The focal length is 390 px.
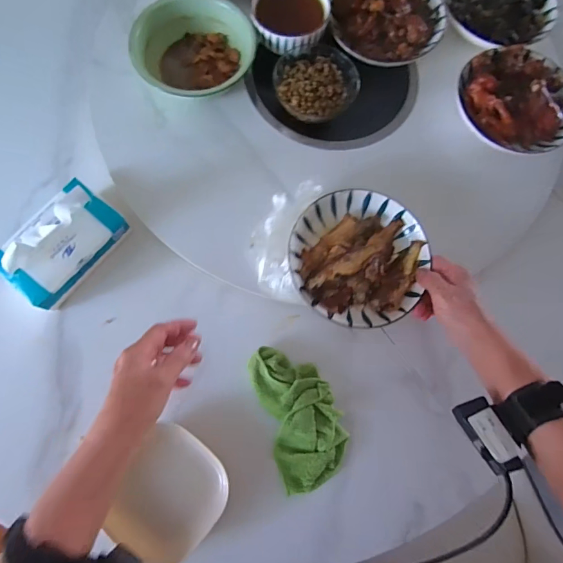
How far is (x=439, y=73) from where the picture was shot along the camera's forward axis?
2.022 feet

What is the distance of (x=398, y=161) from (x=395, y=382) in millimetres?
333

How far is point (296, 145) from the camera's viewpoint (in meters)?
0.601

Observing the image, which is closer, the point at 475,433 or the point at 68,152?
the point at 475,433

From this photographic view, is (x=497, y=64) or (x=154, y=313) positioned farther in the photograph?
(x=497, y=64)

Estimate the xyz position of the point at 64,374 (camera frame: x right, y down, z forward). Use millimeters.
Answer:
(-293, 126, 516)

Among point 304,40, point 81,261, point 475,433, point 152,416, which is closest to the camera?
point 152,416

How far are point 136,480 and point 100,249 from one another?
0.307 metres

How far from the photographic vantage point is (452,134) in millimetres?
587

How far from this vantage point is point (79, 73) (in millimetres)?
619

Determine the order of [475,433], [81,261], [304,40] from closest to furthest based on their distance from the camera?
[475,433]
[81,261]
[304,40]

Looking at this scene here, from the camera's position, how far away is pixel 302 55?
58.4cm

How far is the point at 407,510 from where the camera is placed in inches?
19.88

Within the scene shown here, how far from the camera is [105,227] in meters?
0.508

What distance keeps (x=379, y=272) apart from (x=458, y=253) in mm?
178

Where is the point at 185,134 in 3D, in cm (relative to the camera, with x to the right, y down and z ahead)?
(-14.3, -21.9, 57.9)

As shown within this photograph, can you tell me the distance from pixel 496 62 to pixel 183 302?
1.941 feet

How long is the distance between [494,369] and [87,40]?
0.764m

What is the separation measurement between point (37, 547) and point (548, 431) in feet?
1.432

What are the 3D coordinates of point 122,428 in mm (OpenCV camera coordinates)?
(-139, 128, 336)

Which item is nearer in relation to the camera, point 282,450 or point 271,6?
point 282,450

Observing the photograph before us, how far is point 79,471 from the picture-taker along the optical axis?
31.3 centimetres

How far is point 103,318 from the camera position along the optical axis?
0.532 meters
